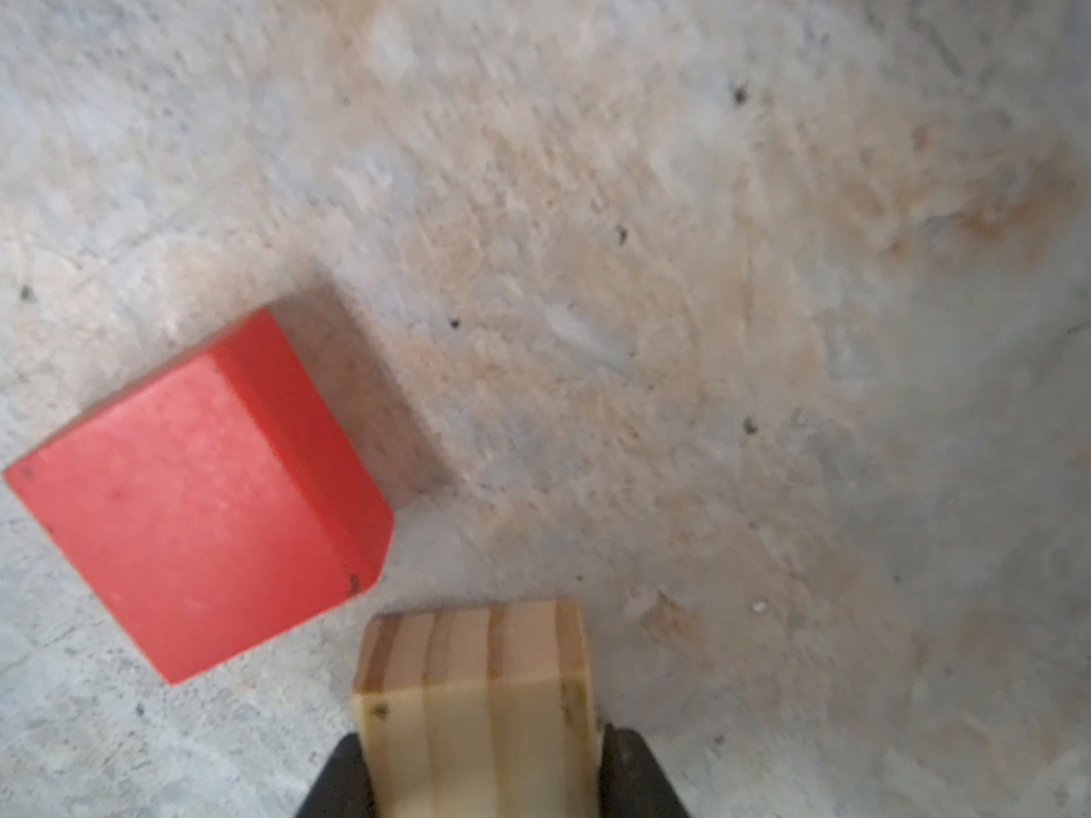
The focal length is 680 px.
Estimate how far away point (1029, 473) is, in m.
0.088
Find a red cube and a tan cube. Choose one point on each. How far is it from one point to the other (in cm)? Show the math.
Red cube: pixel (207, 498), depth ≈ 7.4 cm
Tan cube: pixel (472, 685), depth ≈ 8.3 cm
Difference across the image ≈ 3.6 cm
Depth difference = 8.3 − 7.4 = 0.9 cm
Straight-line distance = √(difference across the image² + depth difference²) = √(3.6² + 0.9²) = 3.7 cm
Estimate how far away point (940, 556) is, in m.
0.092
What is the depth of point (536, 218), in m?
0.079
